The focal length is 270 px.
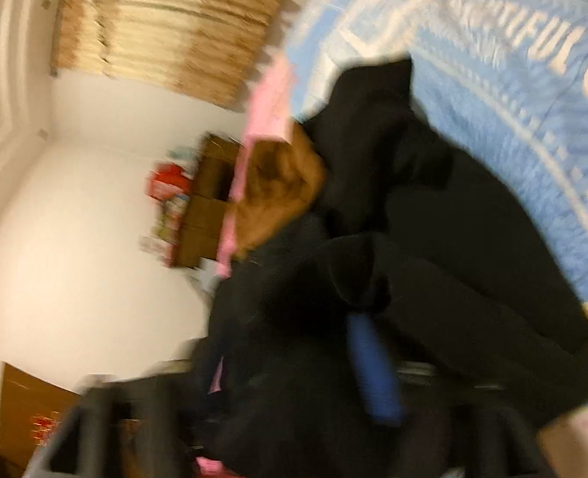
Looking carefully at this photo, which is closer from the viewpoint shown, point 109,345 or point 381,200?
point 381,200

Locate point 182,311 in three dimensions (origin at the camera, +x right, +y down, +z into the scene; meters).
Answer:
(-0.861, 0.556, 1.874)

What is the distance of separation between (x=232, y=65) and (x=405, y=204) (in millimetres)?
2112

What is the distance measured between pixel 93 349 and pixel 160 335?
0.559 meters

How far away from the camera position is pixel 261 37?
1.518m

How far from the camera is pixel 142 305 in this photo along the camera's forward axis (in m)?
1.731

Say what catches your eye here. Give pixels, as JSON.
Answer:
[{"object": "blue printed blanket", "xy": [528, 100]}]

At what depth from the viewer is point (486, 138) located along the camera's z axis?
12.1cm

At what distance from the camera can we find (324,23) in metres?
0.481

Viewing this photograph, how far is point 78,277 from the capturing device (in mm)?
1537

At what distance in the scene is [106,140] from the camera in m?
2.184

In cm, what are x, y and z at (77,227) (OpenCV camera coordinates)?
(-182.1, -10.1, 168.4)

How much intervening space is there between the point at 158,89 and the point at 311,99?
7.138ft

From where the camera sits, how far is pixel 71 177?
1.807 metres

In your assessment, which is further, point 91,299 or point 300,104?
point 91,299

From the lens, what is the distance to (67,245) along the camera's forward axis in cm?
158.0

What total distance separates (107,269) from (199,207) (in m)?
0.912

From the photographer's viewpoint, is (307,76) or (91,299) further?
(91,299)
